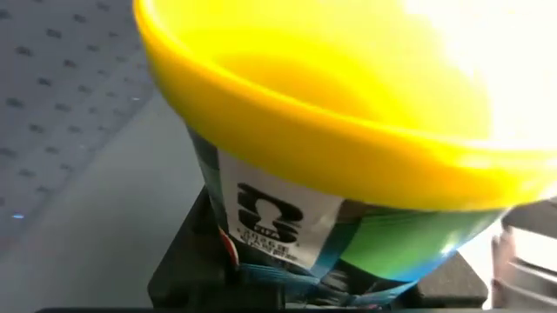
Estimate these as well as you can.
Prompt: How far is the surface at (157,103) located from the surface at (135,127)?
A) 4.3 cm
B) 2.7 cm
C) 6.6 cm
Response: A) 4.3 cm

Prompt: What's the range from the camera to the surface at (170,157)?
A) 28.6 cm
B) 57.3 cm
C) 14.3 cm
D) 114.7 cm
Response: A) 28.6 cm

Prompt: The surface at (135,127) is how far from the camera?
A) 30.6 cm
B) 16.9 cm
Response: A) 30.6 cm

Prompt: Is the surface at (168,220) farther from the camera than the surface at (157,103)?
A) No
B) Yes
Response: A) No

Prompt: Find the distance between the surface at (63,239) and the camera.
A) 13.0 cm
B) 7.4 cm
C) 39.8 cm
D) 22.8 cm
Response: D) 22.8 cm

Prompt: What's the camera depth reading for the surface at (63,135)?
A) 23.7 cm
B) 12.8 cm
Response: A) 23.7 cm

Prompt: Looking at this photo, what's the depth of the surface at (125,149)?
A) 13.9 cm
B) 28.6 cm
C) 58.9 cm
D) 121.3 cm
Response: B) 28.6 cm

